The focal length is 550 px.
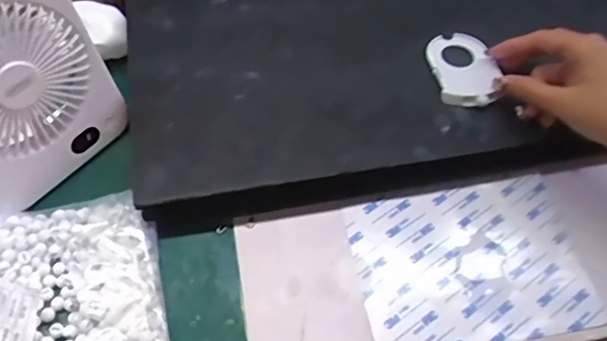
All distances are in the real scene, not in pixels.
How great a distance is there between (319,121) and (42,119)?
21.4cm

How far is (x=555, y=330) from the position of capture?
15.77 inches

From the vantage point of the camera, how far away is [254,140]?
0.44 metres

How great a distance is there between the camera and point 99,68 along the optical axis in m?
0.44

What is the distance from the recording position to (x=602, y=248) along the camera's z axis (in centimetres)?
43.9

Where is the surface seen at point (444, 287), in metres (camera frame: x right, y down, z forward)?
(0.107, 0.089, 0.417)

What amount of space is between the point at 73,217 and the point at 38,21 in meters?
0.15

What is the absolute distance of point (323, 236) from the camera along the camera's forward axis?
17.30 inches

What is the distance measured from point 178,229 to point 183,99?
4.23 inches

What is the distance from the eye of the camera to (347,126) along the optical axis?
44.5 centimetres

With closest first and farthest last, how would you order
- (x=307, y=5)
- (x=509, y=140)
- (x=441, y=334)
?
(x=441, y=334), (x=509, y=140), (x=307, y=5)

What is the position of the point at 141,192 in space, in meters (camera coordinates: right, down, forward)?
(-0.121, 0.017, 0.411)

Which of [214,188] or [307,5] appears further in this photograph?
[307,5]

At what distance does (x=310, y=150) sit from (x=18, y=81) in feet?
0.71

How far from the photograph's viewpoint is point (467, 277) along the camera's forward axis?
42.2 centimetres

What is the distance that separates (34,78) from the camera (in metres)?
0.39

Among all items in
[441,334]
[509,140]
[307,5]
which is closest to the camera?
[441,334]

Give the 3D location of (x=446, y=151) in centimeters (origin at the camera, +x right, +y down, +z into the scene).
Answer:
(11.4, -1.5, 43.8)

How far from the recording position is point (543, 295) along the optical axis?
416mm

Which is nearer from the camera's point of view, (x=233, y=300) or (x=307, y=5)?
(x=233, y=300)

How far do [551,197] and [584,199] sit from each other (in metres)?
0.03

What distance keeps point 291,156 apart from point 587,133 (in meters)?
0.23

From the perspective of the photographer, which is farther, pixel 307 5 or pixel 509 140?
pixel 307 5
